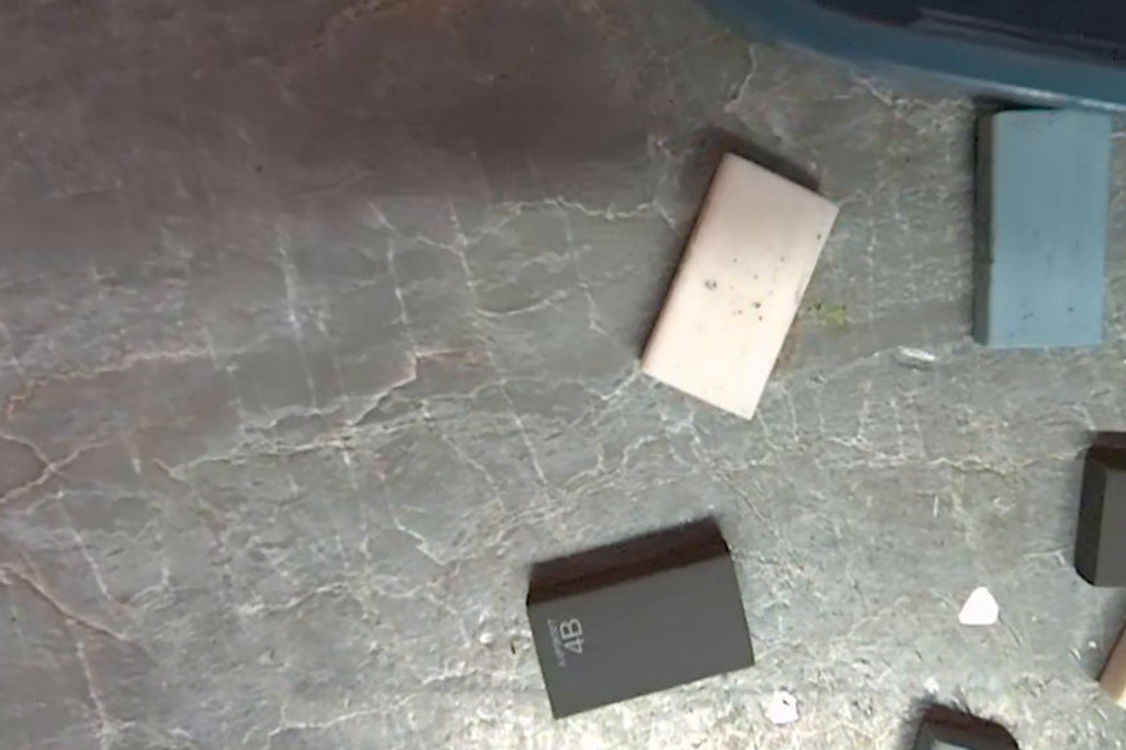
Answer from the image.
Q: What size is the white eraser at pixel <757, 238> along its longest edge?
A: Probably 4.4 cm.
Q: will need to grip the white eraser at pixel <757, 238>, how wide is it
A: 2.5 cm or so.
